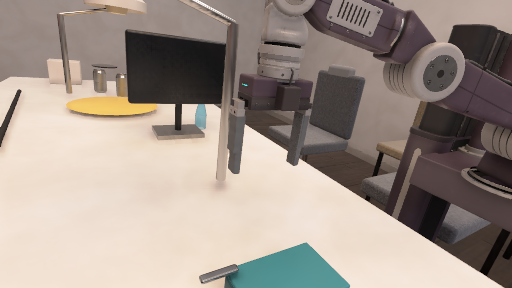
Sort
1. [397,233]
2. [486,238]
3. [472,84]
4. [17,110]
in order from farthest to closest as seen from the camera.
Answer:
[486,238]
[17,110]
[397,233]
[472,84]

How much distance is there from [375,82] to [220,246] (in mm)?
2957

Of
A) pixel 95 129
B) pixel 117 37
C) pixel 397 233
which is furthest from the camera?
pixel 117 37

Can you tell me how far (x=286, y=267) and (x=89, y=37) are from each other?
4318 millimetres

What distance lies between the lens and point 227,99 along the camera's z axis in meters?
0.547

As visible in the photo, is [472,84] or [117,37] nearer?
[472,84]

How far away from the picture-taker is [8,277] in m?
0.341

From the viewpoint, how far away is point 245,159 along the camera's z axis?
0.800 metres

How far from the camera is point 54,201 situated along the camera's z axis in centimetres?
49.9

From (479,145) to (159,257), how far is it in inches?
32.77

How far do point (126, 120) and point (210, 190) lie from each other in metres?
0.609

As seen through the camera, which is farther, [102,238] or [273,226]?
[273,226]

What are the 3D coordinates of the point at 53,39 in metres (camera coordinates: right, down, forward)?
(-2.656, -1.370, 3.415)

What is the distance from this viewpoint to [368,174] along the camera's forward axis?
2691 mm

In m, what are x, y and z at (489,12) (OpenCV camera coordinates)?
(1.817, -1.023, 2.026)

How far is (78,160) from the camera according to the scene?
2.179ft

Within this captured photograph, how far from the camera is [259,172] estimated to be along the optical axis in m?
0.726

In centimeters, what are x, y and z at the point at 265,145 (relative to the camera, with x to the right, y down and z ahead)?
(3.4, 0.5, 94.2)

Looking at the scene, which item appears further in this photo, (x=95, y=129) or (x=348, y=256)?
(x=95, y=129)

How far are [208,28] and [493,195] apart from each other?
4.484 m

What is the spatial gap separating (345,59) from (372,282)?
3233 mm

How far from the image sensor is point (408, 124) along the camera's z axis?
8.603 feet

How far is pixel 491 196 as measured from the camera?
0.540 meters
